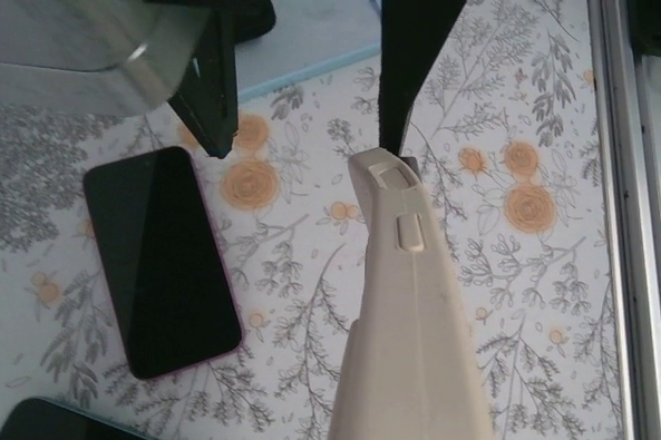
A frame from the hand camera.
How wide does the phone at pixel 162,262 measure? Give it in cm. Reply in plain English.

The phone at pixel 162,262: about 6.9 cm.

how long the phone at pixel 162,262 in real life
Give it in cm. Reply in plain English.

Roughly 14.3 cm.

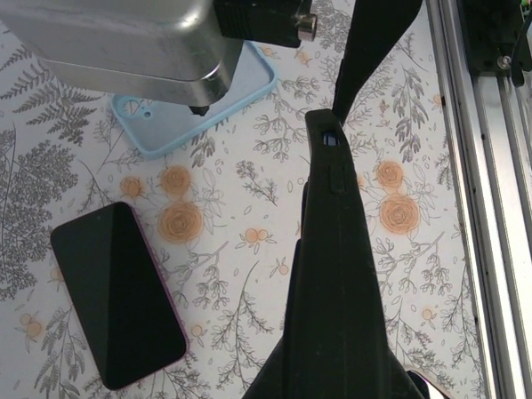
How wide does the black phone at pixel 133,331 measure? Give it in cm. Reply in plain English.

The black phone at pixel 133,331: about 7.0 cm.

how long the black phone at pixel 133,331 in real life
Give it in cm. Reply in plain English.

Roughly 14.4 cm.

